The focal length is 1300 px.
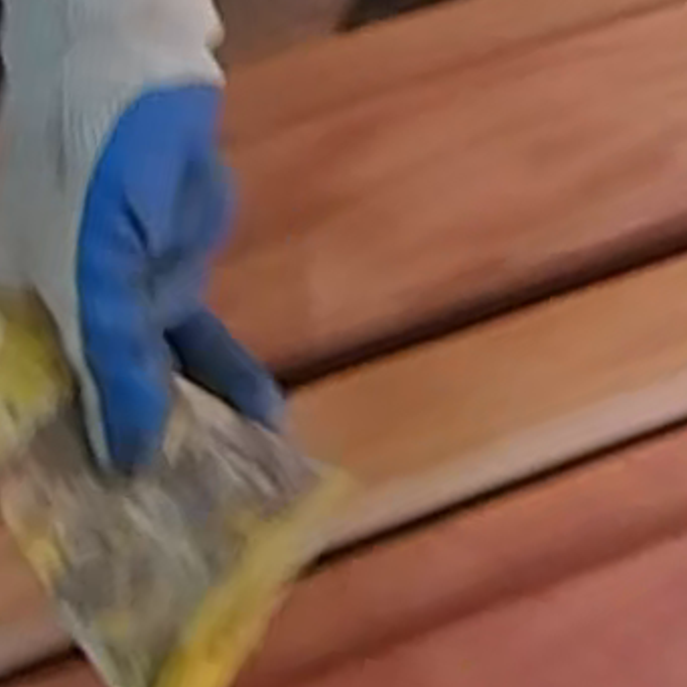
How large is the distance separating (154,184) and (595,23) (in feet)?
1.076

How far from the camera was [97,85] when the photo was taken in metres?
0.327

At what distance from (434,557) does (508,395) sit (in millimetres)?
100

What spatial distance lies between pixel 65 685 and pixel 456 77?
30.8 cm

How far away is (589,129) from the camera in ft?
1.862

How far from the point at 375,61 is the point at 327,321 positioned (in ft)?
0.443

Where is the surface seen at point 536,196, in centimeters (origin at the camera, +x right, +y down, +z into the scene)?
(8.2, -6.3, 55.4)

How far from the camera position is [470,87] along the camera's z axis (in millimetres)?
579

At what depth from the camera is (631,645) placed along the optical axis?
0.553 meters

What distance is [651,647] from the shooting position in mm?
552

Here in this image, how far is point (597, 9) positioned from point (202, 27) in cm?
30.1

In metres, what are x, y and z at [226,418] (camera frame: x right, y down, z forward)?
(-0.033, 0.020, 0.371)

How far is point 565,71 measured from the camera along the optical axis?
1.913 feet

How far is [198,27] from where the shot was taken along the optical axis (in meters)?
0.357

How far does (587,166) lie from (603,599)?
0.182m

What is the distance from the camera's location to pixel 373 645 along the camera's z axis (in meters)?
0.560

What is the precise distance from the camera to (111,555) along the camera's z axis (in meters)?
0.333

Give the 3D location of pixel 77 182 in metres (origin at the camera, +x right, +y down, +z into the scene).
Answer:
(-0.067, -0.041, 0.325)
